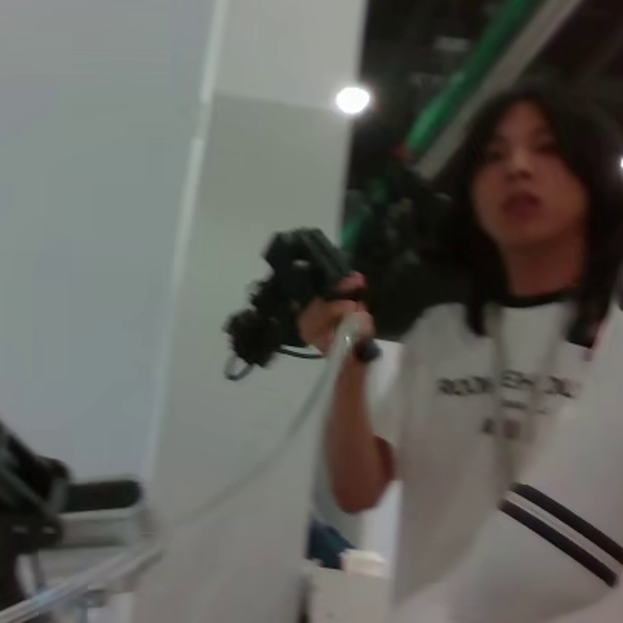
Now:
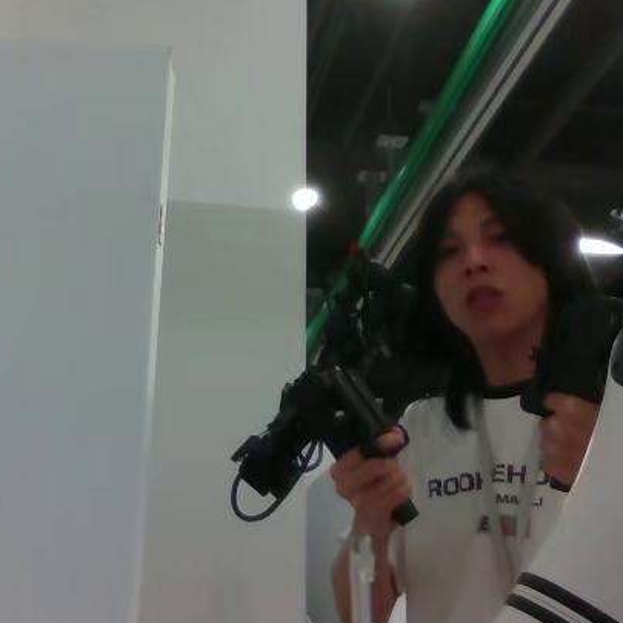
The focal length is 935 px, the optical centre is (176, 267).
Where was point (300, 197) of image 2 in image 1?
[345, 98]
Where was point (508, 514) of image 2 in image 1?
[513, 419]
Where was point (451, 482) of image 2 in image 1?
[461, 383]
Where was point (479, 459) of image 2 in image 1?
[491, 364]
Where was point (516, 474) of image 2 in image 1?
[525, 381]
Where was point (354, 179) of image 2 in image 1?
[408, 81]
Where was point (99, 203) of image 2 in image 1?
[141, 91]
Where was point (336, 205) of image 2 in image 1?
[386, 107]
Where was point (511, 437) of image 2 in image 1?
[526, 346]
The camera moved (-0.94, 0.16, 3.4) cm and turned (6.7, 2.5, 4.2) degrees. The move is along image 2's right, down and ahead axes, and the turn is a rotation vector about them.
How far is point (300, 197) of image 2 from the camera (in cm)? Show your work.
Match in image 1: (345, 98)
Lens distortion: small
Without the rotation = (345, 98) rotated by (-6.7, -2.5, -4.2) degrees = (292, 200)
Parallax in x = 292 - 300 = -8 px, too small to triangulate
Estimated depth ~ 216.1 cm
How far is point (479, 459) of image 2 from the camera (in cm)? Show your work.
Match in image 1: (491, 364)
Lens distortion: small
Without the rotation = (491, 364) rotated by (-6.7, -2.5, -4.2) degrees = (462, 452)
Parallax in x = 462 - 479 = -17 px
Pixels from centre = 462 - 176 = 286 px
Depth = (focal length * move right - pixels from centre * move ahead) / parallax = (935 * (-0.94) - 286 * 3.4) / (-17) = (-878.9 - 972.4) / (-17) = -1851.3 / (-17) = 108.9 cm
